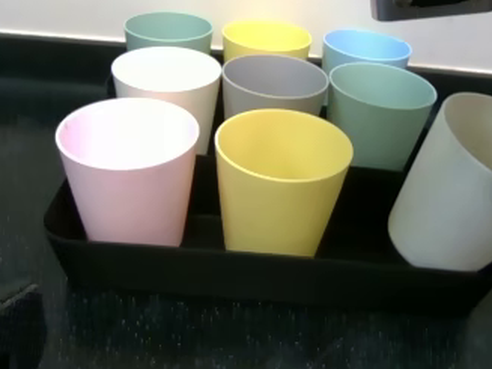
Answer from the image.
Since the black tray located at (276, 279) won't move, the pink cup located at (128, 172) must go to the right in the image to meet it.
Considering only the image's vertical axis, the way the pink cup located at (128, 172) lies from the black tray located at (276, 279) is up.
